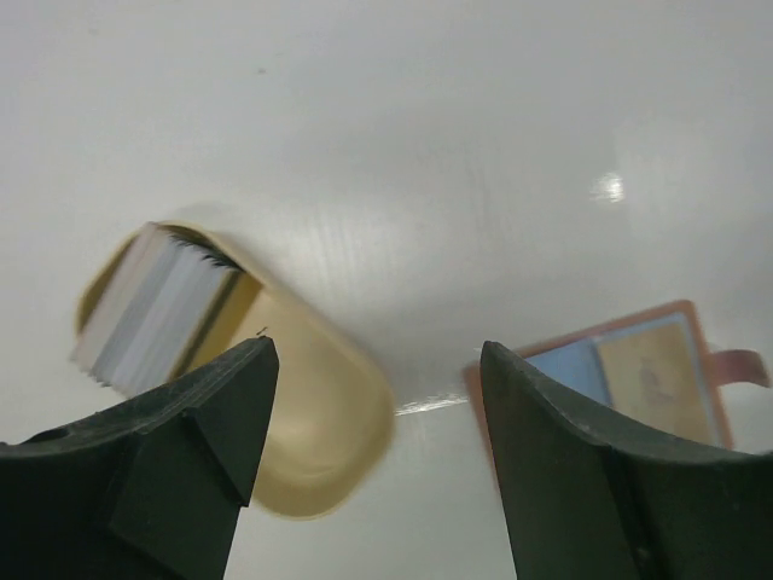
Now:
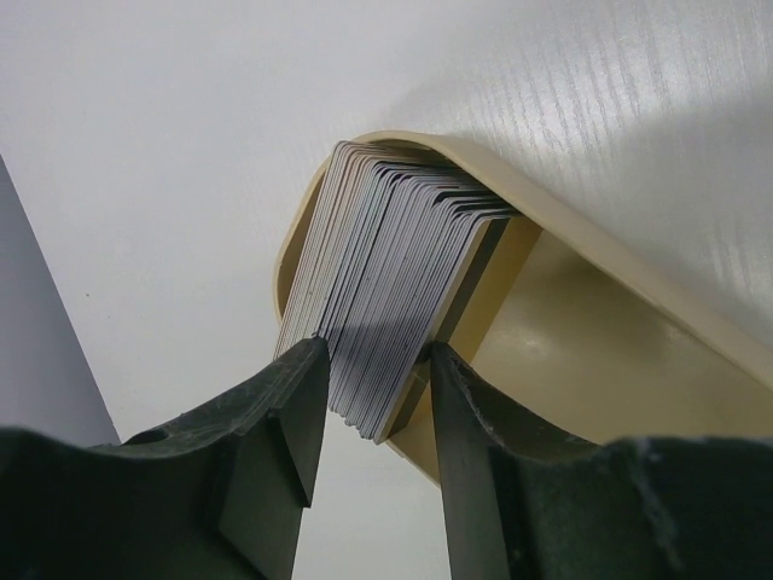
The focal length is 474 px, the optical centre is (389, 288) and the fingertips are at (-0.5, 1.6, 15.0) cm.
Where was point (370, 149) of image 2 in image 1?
[166, 228]
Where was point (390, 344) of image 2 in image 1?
[166, 341]
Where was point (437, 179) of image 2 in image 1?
[204, 249]
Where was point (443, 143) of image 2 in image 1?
[214, 235]
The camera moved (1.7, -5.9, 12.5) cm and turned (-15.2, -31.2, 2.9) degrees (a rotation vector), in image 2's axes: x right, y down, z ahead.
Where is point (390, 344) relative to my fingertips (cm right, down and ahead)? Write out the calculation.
In image 1: (166, 341)
Lens distortion: small
Without the rotation = (166, 341) rotated by (15.2, 31.2, -2.9) degrees = (439, 216)
Disparity in y = 216 - 344 = -128 px
Pixels from centre = 216 - 288 = -72 px
Depth = (focal length · move down - pixels from centre · move ahead) / disparity = (474 · (-5.9) - (-72) · 12.5) / (-128) = (-2796.6 - (-900)) / (-128) = -1896.6 / (-128) = 14.8 cm
Right of the camera = (x - centre x) · depth / focal length = (390 - 389) · 14.8 / 474 = 0.0 cm
Down from the camera = (y - centre y) · depth / focal length = (344 - 288) · 14.8 / 474 = 1.7 cm
Offset = (right, down, depth) - fingertips = (0.0, 1.7, 14.8) - (-0.5, 1.6, 15.0) = (0.5, 0.1, -0.2) cm
Is that point where the fingertips would close? yes
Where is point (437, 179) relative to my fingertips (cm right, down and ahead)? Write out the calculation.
In image 1: (204, 249)
Lens distortion: small
Without the rotation = (204, 249) rotated by (15.2, 31.2, -2.9) degrees = (465, 123)
Disparity in y = 123 - 179 = -56 px
Pixels from centre = 123 - 288 = -165 px
Depth = (focal length · move down - pixels from centre · move ahead) / disparity = (474 · (-5.9) - (-165) · 12.5) / (-56) = (-2796.6 - (-2062.5)) / (-56) = -734.1 / (-56) = 13.1 cm
Right of the camera = (x - centre x) · depth / focal length = (437 - 389) · 13.1 / 474 = 1.3 cm
Down from the camera = (y - centre y) · depth / focal length = (179 - 288) · 13.1 / 474 = -3.0 cm
Offset = (right, down, depth) - fingertips = (1.3, -3.0, 13.1) - (-0.5, 1.6, 15.0) = (1.8, -4.6, -1.9) cm
Is that point where the fingertips would close? no
